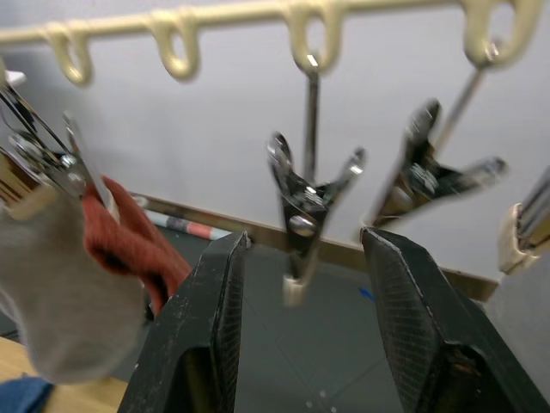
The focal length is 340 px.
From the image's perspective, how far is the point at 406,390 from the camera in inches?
2.85

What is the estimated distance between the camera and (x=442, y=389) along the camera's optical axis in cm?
6.2

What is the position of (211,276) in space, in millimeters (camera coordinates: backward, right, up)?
(-74, -14, -16)

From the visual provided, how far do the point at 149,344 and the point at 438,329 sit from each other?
53 millimetres

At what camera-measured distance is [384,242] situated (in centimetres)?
8.9

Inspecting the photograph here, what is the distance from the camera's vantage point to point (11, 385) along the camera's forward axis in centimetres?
25.9

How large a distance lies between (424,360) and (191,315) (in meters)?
0.05

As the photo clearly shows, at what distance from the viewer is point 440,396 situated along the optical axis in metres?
0.06

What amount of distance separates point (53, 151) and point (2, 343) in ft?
0.82

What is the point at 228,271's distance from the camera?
7.5cm

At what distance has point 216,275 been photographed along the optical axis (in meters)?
0.07

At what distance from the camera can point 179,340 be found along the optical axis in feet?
0.20

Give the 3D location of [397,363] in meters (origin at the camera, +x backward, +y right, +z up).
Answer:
(-0.078, 0.029, -0.037)

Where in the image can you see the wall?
(215,112)
